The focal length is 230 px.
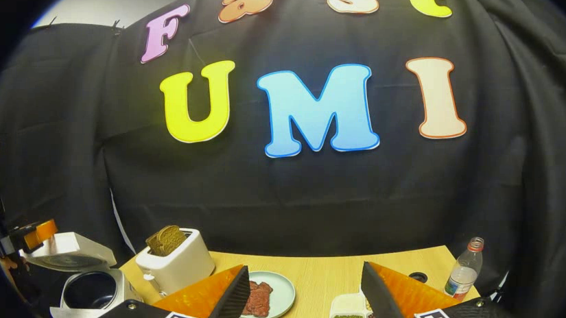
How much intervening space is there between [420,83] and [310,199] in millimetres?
539

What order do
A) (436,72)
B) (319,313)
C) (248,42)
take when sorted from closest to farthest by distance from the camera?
1. (319,313)
2. (436,72)
3. (248,42)

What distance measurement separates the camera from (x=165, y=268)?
1.276ft

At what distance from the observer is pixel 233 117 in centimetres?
68.0

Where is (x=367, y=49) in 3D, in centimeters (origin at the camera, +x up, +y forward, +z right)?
(40.2, 57.9, 25.5)

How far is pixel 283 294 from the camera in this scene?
0.441 meters

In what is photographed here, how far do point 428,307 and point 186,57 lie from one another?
92.3 cm

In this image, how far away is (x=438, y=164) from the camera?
540 millimetres

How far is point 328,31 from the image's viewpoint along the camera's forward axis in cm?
60.3

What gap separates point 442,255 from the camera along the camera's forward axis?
0.459 meters

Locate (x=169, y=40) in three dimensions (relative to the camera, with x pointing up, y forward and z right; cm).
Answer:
(54.8, 67.2, -46.8)

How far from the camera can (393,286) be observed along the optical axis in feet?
0.293

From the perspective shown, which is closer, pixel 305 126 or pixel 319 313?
pixel 319 313

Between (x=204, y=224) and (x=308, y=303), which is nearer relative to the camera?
(x=308, y=303)

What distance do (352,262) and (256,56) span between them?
31.10 inches

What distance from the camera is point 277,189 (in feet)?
2.184

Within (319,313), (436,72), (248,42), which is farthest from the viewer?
(248,42)

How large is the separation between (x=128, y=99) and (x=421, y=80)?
103.7cm

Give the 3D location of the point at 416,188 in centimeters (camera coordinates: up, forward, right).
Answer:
(-9.5, 56.2, 39.9)

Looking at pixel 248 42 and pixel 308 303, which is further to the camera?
pixel 248 42

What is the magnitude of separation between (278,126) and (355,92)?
25.5 cm

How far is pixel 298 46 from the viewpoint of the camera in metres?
0.626

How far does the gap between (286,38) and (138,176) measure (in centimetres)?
81.2
